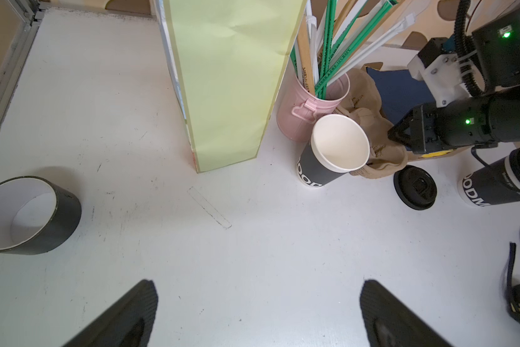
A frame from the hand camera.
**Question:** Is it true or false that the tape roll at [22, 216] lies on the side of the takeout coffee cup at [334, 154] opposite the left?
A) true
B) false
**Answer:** B)

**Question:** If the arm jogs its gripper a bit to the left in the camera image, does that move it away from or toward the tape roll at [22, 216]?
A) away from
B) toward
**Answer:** B)

